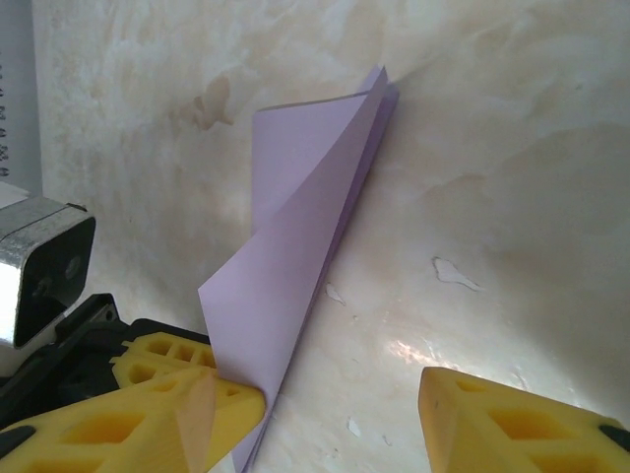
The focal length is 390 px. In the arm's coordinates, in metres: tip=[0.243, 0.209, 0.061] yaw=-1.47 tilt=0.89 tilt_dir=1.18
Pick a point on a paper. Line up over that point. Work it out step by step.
Paper: at (313, 150)
Going straight down, the gripper lands at: (430, 339)
Gap right in the picture ≈ -0.053 m
Gap up in the picture ≈ 0.068 m
Picture right, in the arm's axes = (cos(yaw), sin(yaw)) = (cos(-1.47), sin(-1.47)) = (0.101, -0.995)
Picture up, in the arm's axes = (-sin(yaw), cos(yaw)) = (0.995, 0.101)
Move = gap right × picture right + gap up × picture up = -0.053 × (0.101, -0.995) + 0.068 × (0.995, 0.101) = (0.062, 0.060) m
Goal = tip + move = (0.243, 0.209) + (0.062, 0.060) = (0.305, 0.269) m
Distance to move = √(0.062² + 0.060²) = 0.086 m
Lined up before the move (within 0.02 m)? 0.086 ≥ 0.02, so no
